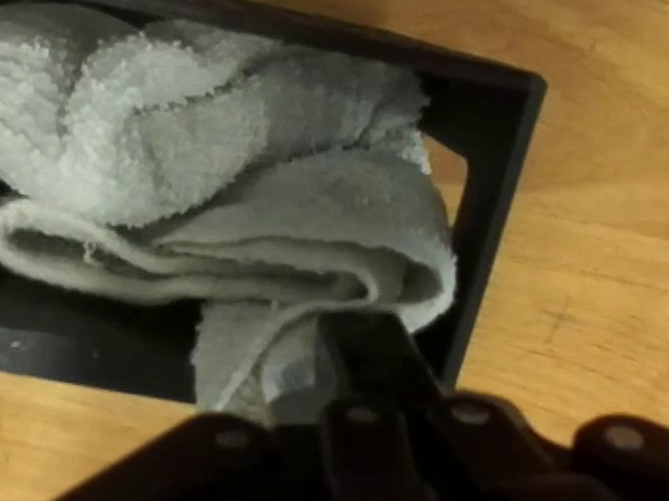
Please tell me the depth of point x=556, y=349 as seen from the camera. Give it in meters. 0.355 m
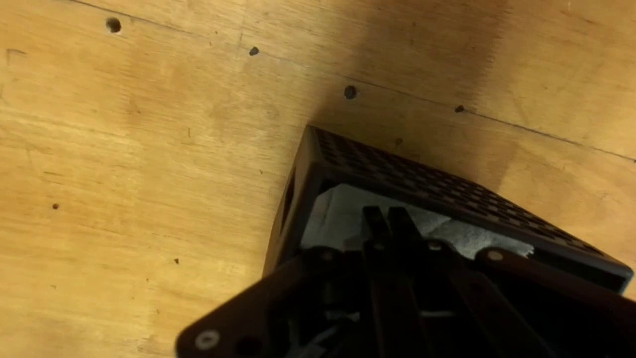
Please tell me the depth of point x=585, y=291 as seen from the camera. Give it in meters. 0.102 m
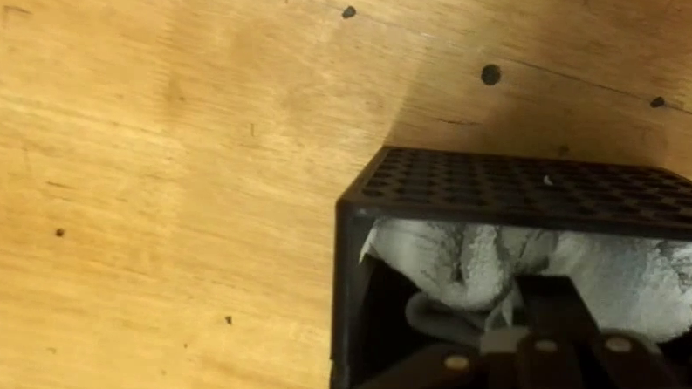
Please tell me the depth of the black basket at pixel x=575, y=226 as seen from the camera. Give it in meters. 0.171 m
